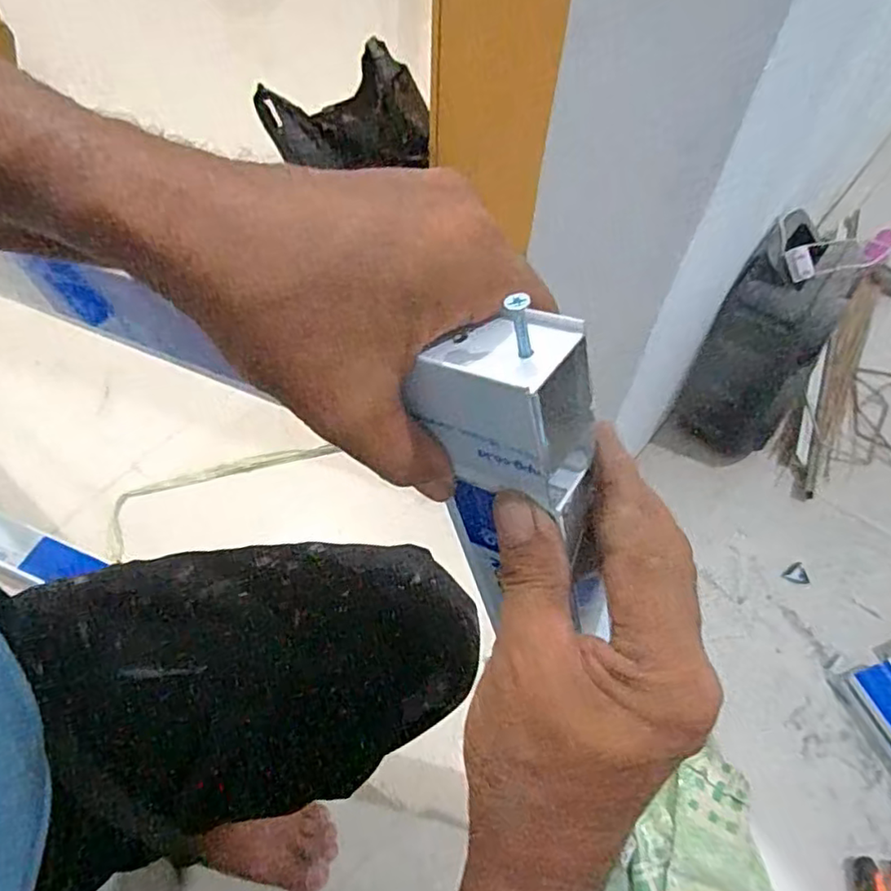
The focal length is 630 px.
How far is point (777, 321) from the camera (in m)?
0.791
